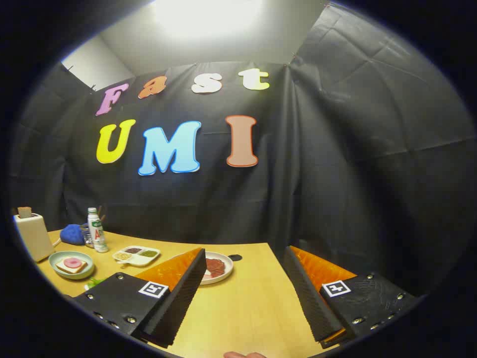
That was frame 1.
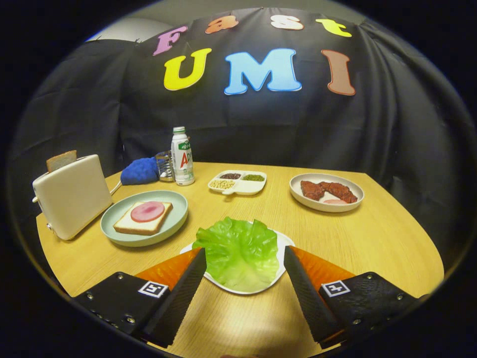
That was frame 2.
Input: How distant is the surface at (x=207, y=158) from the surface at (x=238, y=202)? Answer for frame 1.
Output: Taking depth into account, the surface at (x=238, y=202) and the surface at (x=207, y=158) are 0.296 m apart.
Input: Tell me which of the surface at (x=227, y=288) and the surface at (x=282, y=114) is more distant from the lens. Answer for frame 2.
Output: Comparing how far the surface at (x=227, y=288) and the surface at (x=282, y=114) are from the camera, the farther is the surface at (x=282, y=114).
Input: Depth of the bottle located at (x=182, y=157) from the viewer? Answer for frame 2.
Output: The camera is separated from the bottle located at (x=182, y=157) by 0.488 m.
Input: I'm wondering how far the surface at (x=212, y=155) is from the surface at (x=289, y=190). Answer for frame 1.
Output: A string stretched from the surface at (x=289, y=190) to the surface at (x=212, y=155) would measure 0.432 m.
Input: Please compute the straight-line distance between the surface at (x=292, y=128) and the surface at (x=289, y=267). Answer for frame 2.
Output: The distance separating the surface at (x=292, y=128) and the surface at (x=289, y=267) is roughly 0.691 m.
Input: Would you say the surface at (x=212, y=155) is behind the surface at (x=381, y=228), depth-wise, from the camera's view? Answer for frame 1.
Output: yes
